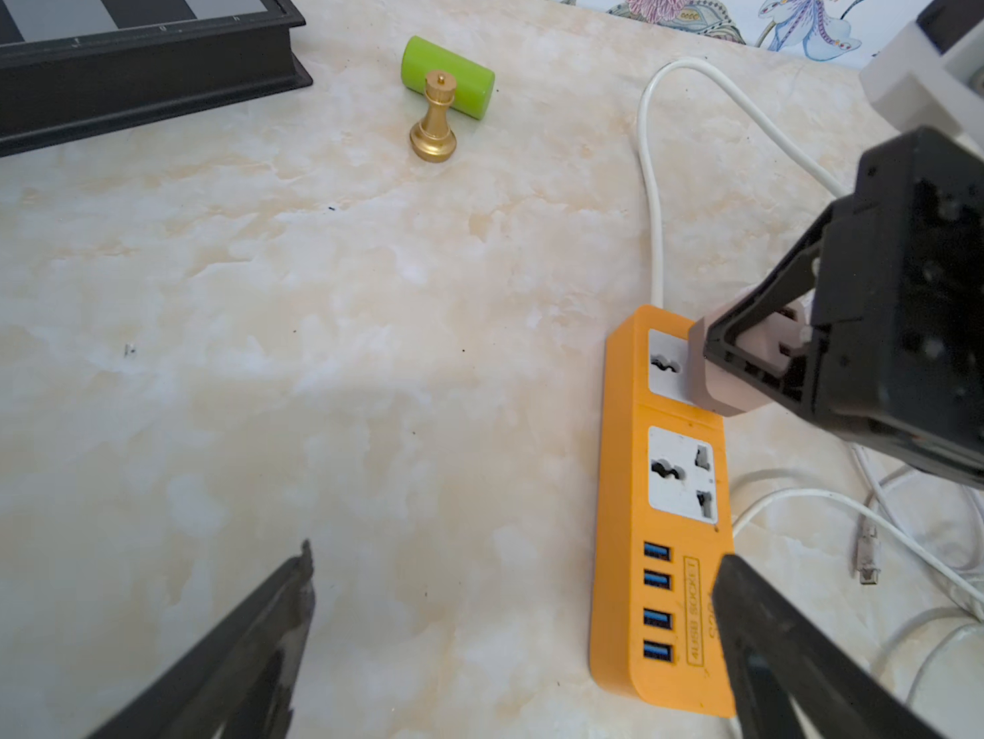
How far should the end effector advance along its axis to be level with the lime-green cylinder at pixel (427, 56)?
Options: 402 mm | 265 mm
265 mm
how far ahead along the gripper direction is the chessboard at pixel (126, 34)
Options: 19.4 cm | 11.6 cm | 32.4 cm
19.4 cm
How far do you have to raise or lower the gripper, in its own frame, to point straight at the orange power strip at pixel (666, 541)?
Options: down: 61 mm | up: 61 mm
down: 61 mm
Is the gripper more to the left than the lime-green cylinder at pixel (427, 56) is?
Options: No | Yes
No
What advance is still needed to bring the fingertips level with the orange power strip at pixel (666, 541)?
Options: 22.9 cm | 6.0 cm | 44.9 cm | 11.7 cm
6.0 cm
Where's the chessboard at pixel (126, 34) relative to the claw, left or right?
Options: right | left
left
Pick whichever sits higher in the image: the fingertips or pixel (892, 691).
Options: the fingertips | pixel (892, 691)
the fingertips
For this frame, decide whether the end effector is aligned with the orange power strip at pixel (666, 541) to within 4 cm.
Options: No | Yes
No
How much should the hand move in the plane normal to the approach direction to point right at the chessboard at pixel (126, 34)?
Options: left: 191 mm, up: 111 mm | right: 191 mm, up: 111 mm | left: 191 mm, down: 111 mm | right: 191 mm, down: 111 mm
left: 191 mm, up: 111 mm
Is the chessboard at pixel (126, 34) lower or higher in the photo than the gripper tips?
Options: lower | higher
higher
